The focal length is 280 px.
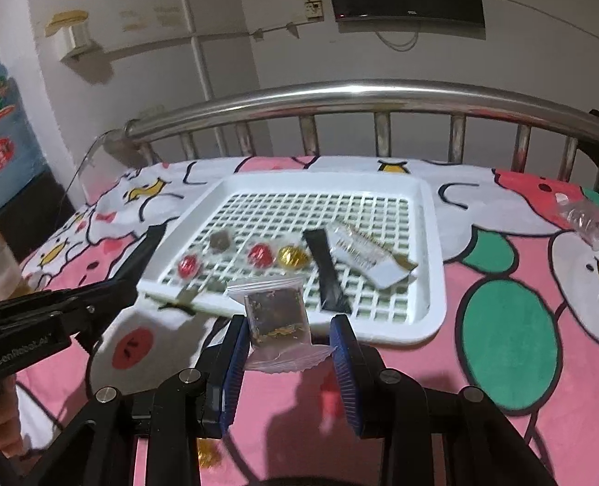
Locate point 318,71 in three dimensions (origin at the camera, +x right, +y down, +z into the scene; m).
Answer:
(0.112, -0.911, 1.305)

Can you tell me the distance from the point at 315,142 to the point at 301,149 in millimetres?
1175

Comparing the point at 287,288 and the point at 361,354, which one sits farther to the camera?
the point at 287,288

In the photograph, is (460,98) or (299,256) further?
(460,98)

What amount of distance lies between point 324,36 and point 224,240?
1.373 meters

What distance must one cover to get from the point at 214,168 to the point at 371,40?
3.832 ft

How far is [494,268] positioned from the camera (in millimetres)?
253

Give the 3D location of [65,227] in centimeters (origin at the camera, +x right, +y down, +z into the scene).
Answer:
(-52.5, -3.8, 47.8)

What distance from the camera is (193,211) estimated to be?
0.369m

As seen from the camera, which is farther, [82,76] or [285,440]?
[82,76]

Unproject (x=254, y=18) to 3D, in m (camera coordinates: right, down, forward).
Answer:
(-0.222, -1.212, 1.160)

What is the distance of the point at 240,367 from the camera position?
9.1 cm

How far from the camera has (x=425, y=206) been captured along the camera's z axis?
11.69 inches

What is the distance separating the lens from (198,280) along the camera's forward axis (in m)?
0.289

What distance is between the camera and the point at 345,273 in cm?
26.8

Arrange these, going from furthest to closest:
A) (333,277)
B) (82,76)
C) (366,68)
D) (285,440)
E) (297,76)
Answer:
(297,76)
(366,68)
(82,76)
(333,277)
(285,440)

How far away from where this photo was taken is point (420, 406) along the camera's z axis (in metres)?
0.060

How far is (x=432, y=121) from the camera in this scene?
4.164 ft

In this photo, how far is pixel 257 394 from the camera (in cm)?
19.5

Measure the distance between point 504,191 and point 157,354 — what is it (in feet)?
1.641

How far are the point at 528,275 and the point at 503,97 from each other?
12.87 inches

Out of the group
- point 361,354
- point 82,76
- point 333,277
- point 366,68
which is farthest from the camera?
point 366,68

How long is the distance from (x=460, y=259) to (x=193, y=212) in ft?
1.114
